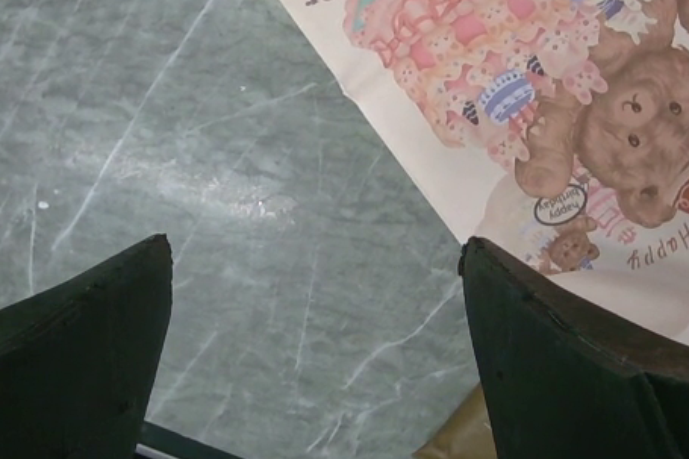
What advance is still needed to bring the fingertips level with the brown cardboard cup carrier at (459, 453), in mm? 16 millimetres
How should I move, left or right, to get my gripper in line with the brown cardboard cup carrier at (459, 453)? right
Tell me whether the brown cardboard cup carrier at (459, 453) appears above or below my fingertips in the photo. below
